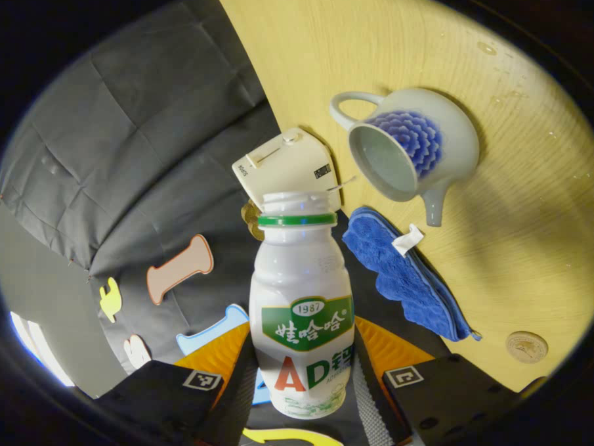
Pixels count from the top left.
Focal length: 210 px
Tell me the distance from the viewpoint to the point at (140, 207). A rough figure will do. Spell it out.
=> fifty-two centimetres
Tell me the distance from the viewpoint to the point at (455, 133). A rough figure will do. Spell it out.
=> eight centimetres
Tell me the distance from the viewpoint to the point at (379, 114). A rough figure will do. Spell it out.
=> ten centimetres
Tell me the distance from the viewpoint to the point at (381, 159). A rough figure will do. Spell it out.
=> twelve centimetres
